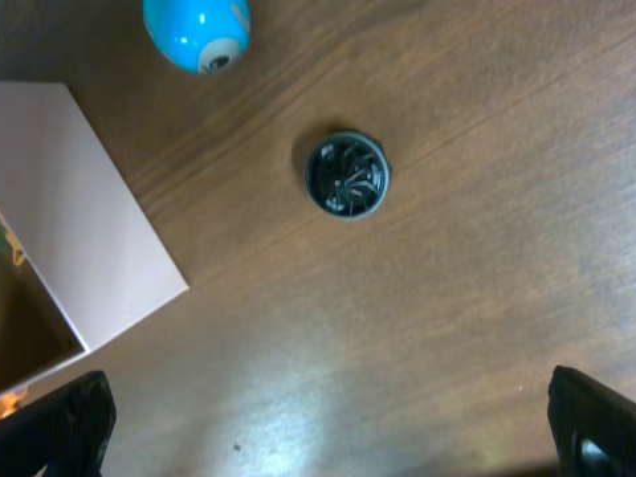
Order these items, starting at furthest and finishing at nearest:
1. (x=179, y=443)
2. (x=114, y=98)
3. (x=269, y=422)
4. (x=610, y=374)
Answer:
(x=179, y=443) → (x=269, y=422) → (x=114, y=98) → (x=610, y=374)

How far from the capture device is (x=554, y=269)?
25.7 centimetres

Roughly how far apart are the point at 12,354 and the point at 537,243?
1.449 ft

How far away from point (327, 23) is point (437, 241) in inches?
5.93

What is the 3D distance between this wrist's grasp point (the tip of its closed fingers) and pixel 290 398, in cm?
27.8

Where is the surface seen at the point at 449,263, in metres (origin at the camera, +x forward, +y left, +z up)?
(0.277, -0.085, -0.016)

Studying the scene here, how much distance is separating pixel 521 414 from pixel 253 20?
31.6cm

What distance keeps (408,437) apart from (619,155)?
0.240 meters

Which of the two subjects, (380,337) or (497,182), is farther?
(380,337)

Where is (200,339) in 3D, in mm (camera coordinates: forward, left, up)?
(368, 100, -87)

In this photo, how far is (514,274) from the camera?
266mm

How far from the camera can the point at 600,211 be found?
0.240 meters

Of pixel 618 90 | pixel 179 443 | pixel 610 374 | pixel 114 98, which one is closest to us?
pixel 618 90

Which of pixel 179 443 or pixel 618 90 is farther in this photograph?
pixel 179 443

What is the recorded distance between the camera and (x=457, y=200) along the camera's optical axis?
264mm

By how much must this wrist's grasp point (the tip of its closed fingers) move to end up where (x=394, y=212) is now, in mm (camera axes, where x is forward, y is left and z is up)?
(184, -49, 51)

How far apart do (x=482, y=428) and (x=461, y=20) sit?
0.268 m

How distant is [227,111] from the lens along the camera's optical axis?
297 millimetres

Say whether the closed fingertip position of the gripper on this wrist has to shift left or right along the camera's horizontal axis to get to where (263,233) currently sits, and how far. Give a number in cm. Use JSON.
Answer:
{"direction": "left", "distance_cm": 4.0}

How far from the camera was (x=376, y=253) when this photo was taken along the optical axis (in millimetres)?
291

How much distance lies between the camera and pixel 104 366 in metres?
0.422

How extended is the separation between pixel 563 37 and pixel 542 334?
0.174 meters

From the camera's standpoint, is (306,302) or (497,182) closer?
(497,182)

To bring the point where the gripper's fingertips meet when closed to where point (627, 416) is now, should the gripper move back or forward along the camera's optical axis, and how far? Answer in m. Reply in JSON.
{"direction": "back", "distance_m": 0.024}

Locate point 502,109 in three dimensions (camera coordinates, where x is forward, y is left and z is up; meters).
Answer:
(0.240, -0.104, 0.073)

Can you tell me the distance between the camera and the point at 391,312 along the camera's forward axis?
0.301 metres

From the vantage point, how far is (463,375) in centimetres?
29.8
